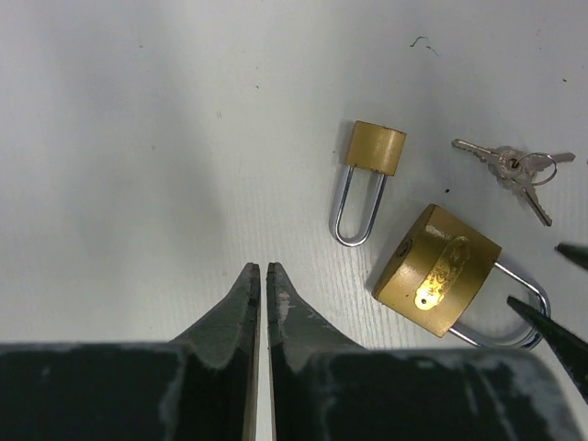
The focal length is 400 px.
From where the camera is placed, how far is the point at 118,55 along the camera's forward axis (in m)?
0.222

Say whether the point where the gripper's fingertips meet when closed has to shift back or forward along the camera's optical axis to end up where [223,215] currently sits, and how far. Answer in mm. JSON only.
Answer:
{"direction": "forward", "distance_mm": 90}

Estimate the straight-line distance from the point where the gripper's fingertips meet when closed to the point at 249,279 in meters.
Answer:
0.023

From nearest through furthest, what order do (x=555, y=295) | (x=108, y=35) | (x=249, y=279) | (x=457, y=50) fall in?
(x=249, y=279) → (x=108, y=35) → (x=457, y=50) → (x=555, y=295)

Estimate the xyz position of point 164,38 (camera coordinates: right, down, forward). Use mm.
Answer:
(-75, -105, 224)

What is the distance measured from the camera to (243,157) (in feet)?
0.774

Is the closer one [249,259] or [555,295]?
[249,259]

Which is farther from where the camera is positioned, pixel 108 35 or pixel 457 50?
pixel 457 50

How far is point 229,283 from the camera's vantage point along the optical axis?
0.244 meters

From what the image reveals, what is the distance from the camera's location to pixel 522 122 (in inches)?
9.83

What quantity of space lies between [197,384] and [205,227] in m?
0.205

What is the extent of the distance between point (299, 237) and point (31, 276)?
165 millimetres

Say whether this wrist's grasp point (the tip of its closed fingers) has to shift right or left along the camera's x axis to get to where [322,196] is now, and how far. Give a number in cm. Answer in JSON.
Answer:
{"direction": "right", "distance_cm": 2.9}

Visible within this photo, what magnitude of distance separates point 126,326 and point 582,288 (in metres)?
0.293

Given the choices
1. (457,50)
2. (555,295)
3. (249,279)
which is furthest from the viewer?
(555,295)

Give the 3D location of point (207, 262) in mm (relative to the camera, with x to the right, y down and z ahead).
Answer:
(-54, 26, 241)

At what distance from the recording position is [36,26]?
8.48 inches

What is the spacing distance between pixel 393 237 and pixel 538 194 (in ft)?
0.313

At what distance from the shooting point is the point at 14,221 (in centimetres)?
22.6

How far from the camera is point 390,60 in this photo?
9.36 inches

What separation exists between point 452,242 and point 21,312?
264 millimetres

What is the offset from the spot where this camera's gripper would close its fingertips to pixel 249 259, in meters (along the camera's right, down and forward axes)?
(-0.016, 0.005, 0.095)

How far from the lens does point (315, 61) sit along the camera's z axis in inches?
9.19

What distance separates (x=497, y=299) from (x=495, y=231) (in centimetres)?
4.4

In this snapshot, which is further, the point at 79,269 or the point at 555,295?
the point at 555,295

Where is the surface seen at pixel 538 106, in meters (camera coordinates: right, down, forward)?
(0.148, -0.070, 0.250)

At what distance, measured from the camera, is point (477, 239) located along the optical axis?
240 millimetres
